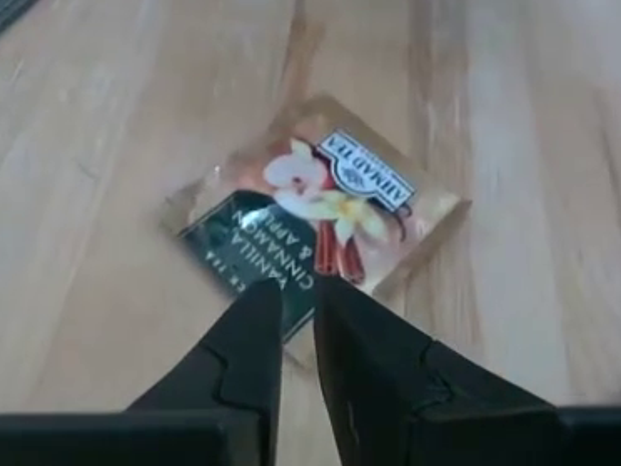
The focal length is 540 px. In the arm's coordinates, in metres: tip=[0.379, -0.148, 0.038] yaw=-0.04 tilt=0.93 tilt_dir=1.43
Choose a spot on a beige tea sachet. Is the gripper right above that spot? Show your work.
Beige tea sachet: at (314, 216)
Spot straight below the gripper: (259, 352)
Gap right in the picture ≈ 0.016 m
Gap up in the picture ≈ 0.041 m
Picture right, in the arm's axes = (cos(yaw), sin(yaw)) = (cos(-0.04), sin(-0.04)) = (0.999, -0.040)
Picture up, in the arm's axes = (-sin(yaw), cos(yaw)) = (0.040, 0.999)
Move = gap right × picture right + gap up × picture up = 0.016 × (0.999, -0.040) + 0.041 × (0.040, 0.999) = (0.018, 0.040) m
Goal = tip + move = (0.379, -0.148) + (0.018, 0.040) = (0.397, -0.108) m
Distance to move = √(0.018² + 0.040²) = 0.044 m
Lined up (within 0.02 m)? 0.044 ≥ 0.02, so no
